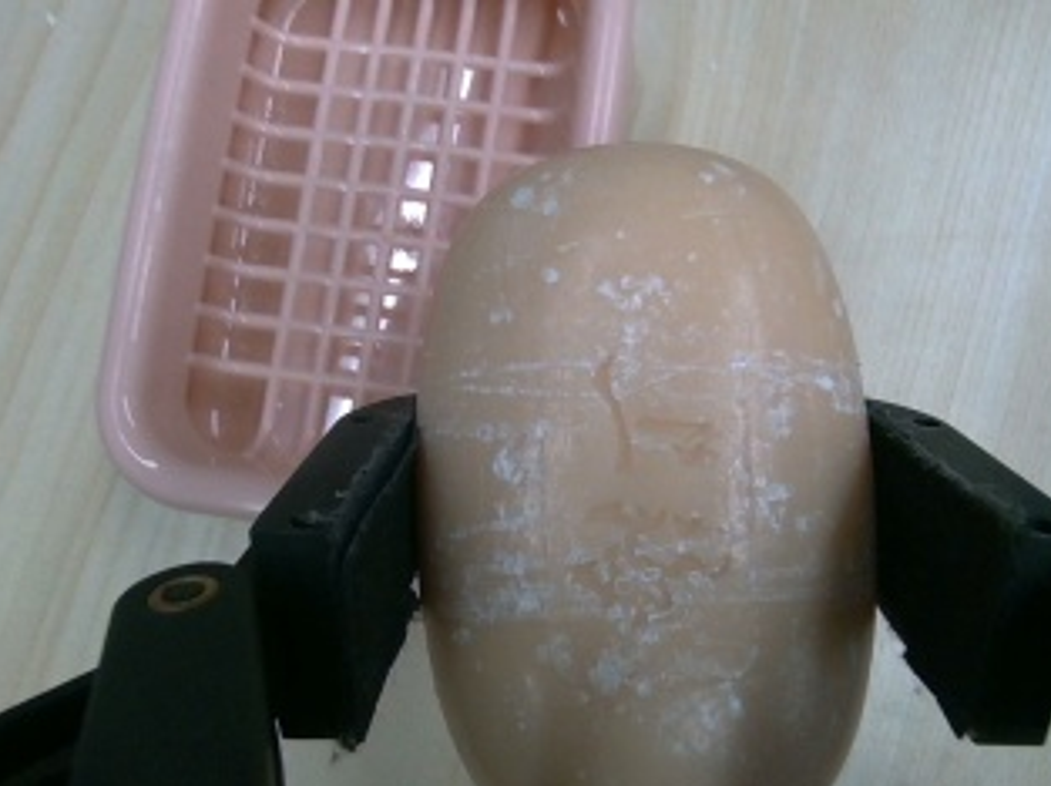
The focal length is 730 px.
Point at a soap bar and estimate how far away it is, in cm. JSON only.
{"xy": [646, 471], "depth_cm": 7.5}
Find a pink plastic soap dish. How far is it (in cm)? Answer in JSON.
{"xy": [350, 112], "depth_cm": 15.6}
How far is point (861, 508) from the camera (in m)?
0.083
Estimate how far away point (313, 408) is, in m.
0.149
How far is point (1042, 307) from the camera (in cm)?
15.7
